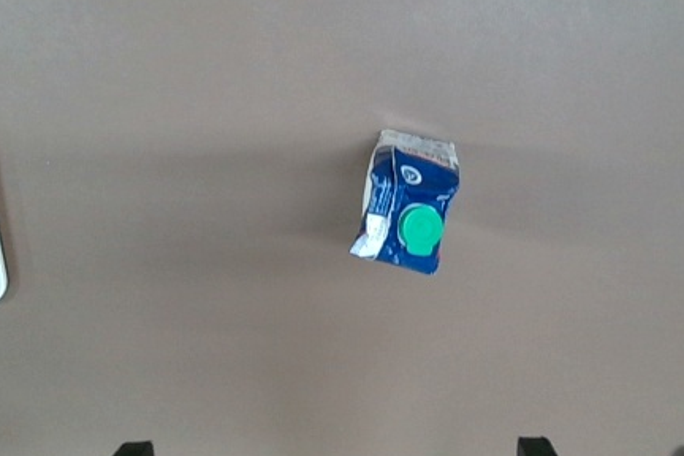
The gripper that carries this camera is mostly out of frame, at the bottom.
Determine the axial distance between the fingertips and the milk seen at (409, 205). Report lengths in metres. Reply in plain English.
Measured along the approach axis, the fingertips are short of the milk seen at (409, 205) by 0.287 m.

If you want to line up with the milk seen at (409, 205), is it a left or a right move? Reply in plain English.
With respect to the fingers, the milk seen at (409, 205) is located on the right.

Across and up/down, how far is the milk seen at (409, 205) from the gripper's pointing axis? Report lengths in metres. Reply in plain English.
In the gripper frame, pointing the fingers straight at the milk seen at (409, 205) calls for a shift of 0.036 m right and 0.042 m up.

